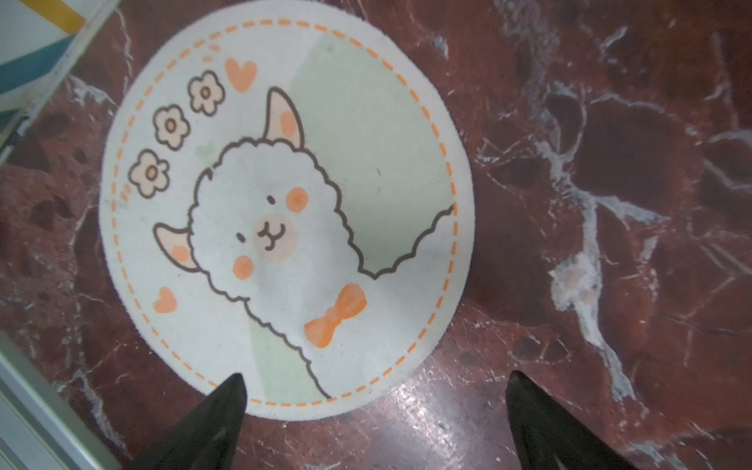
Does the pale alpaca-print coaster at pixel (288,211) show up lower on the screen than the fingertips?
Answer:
No
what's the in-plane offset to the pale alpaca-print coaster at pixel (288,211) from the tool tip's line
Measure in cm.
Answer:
Left 4.0 cm, up 4.2 cm
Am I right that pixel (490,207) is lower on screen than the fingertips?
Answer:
No
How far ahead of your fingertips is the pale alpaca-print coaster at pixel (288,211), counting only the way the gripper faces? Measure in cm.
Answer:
Approx. 4.9 cm
